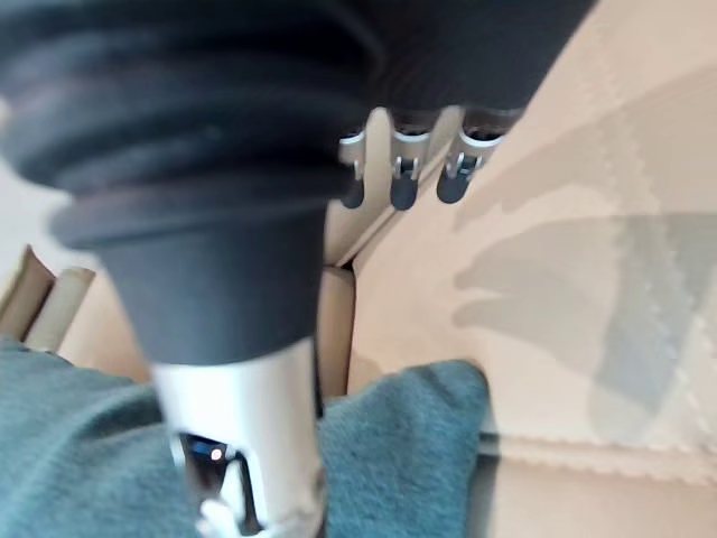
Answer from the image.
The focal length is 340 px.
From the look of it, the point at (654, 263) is 110 millimetres from the camera.
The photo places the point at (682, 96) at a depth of 111 millimetres.
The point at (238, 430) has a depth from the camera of 62 millimetres.
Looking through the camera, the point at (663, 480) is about 95 millimetres away.
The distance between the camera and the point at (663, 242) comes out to 109 millimetres.
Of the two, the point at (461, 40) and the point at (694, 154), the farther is the point at (694, 154).
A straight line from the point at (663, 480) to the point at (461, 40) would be 129 millimetres long.
